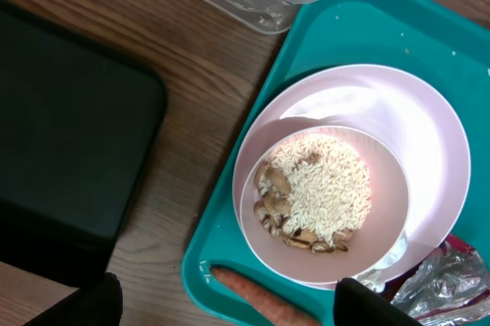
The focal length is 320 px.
Query: Find the gripper-frame vertical offset from the pointing axis to the smooth orange carrot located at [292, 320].
[A] down 167 mm
[B] up 167 mm
Result: A
Query: how far left-right is the smooth orange carrot relative to the hand
[A] right 57 mm
[B] left 57 mm
Result: A
Query: the depth at the smooth orange carrot?
[A] 412 mm
[B] 599 mm
[C] 869 mm
[D] 284 mm
Result: D
